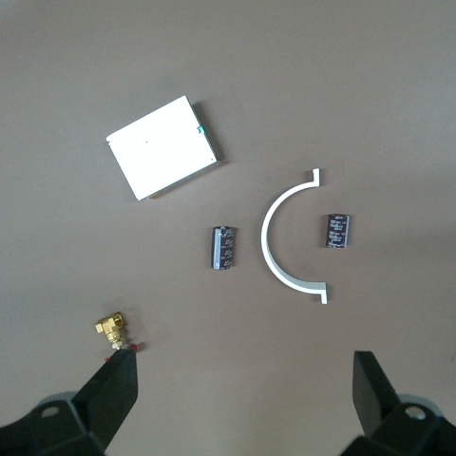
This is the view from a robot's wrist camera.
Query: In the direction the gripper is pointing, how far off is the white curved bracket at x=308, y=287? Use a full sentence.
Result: Counting only the direction the gripper points, the white curved bracket at x=308, y=287 is ahead of the jaw tips by 38.9 cm.
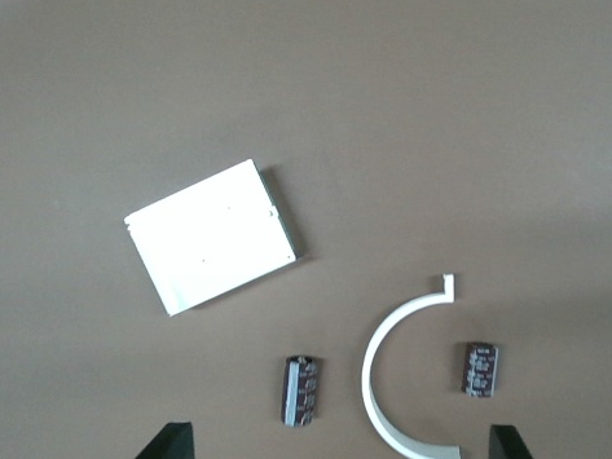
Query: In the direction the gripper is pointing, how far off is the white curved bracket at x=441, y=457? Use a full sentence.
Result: Counting only the direction the gripper points, the white curved bracket at x=441, y=457 is ahead of the jaw tips by 30.4 cm.
